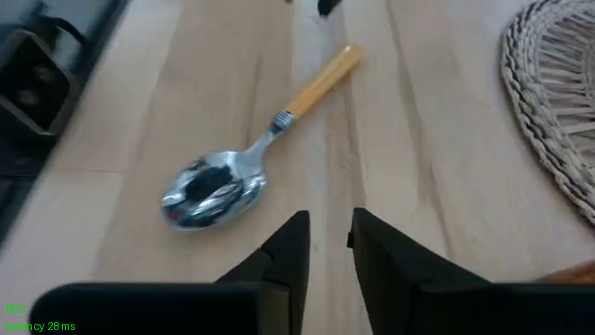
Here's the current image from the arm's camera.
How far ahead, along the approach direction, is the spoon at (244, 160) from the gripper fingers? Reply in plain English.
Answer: The spoon at (244, 160) is 66mm ahead.
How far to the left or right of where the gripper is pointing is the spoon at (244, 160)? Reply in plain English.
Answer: 42mm to the left to line up with the spoon at (244, 160).
